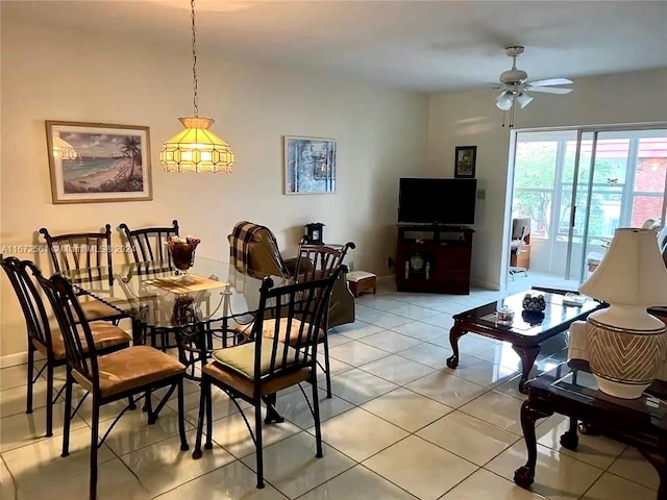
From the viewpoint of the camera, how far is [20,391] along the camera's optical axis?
10.6 feet

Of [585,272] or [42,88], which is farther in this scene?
[585,272]

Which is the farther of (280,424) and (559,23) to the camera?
(559,23)

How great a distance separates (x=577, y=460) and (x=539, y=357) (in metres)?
1.53

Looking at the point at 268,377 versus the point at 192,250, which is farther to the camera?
the point at 192,250

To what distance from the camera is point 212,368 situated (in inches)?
98.0

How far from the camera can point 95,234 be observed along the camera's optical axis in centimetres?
385

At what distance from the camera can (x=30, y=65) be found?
352 cm

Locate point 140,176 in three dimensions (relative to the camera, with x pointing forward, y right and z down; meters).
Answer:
(4.12, -1.63, -0.62)

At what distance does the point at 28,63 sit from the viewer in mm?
3512

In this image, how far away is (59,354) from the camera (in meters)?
2.68

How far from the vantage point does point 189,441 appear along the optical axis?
267 cm

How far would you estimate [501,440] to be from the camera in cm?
275

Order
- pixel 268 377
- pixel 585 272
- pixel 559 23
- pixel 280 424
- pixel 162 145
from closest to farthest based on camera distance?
pixel 268 377
pixel 280 424
pixel 559 23
pixel 162 145
pixel 585 272

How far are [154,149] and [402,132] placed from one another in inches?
132

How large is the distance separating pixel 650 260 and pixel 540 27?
217 cm

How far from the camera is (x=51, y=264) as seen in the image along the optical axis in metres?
3.74

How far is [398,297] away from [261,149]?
235 centimetres

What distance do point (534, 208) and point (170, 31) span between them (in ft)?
18.6

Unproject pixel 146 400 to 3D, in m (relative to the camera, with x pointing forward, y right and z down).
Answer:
(2.91, -1.11, 0.90)

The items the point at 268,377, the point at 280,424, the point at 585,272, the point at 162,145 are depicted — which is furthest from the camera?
the point at 585,272

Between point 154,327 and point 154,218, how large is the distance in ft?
6.98

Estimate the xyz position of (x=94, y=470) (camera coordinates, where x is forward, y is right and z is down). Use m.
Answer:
(2.19, -1.07, 0.99)
